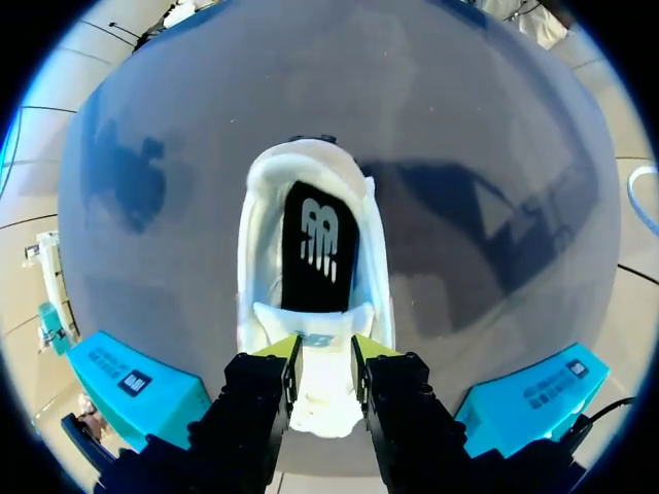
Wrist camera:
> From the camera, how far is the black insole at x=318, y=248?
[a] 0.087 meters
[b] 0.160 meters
[b] 0.160 meters
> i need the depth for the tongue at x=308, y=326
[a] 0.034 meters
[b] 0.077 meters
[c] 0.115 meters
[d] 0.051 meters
[c] 0.115 meters
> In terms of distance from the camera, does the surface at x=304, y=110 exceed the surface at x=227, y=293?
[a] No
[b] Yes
[a] No
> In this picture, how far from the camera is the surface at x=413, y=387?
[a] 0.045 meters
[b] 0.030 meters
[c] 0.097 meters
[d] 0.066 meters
[d] 0.066 meters
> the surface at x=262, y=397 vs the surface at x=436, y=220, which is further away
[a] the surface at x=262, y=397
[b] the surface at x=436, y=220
[b] the surface at x=436, y=220
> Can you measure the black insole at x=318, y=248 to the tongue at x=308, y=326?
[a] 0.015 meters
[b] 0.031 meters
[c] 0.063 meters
[c] 0.063 meters
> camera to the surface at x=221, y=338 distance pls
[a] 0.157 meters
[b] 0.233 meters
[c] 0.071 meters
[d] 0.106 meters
[b] 0.233 meters
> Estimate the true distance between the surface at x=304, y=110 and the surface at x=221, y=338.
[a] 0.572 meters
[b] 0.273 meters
[b] 0.273 meters
